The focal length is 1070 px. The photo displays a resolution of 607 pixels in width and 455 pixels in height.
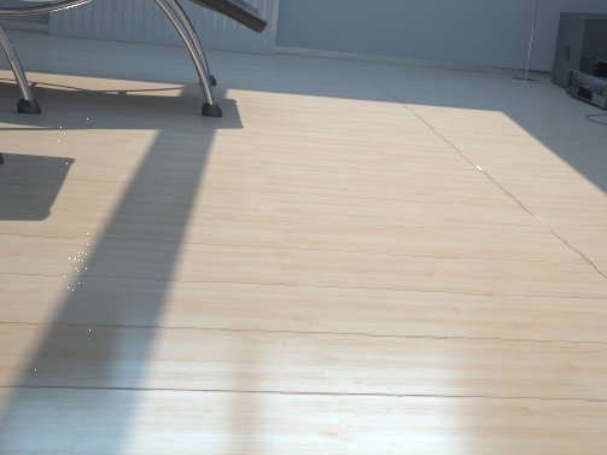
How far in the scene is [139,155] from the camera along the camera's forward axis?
123 inches

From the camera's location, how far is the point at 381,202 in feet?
9.33

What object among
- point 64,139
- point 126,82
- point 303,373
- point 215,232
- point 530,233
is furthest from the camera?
point 126,82

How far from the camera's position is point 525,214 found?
2860 mm

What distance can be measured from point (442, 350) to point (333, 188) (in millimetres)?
1152

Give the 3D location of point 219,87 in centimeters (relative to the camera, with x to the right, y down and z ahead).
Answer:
(-36, -59, 455)

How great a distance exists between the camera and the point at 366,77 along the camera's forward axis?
5.38m

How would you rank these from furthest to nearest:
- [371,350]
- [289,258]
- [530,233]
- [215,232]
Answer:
[530,233] > [215,232] > [289,258] > [371,350]

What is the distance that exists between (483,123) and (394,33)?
1.91 meters

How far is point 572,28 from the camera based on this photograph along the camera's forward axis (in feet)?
18.7

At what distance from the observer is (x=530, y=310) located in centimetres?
209

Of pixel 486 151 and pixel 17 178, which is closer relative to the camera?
pixel 17 178

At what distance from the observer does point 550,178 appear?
11.0 ft

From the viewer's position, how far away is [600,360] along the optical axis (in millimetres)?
1858

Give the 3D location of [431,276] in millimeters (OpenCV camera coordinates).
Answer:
(269, 104, 2244)

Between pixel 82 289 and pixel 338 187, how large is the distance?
111 cm

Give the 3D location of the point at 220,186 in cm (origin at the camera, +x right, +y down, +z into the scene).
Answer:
(-22, -11, 285)

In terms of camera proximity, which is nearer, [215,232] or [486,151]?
[215,232]

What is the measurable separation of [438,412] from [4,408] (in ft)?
2.00

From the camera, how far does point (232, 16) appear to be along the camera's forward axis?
3.86 m

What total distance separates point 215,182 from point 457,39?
3.57 metres

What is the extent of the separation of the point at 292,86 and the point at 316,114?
2.35 ft

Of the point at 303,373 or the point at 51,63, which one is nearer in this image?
the point at 303,373
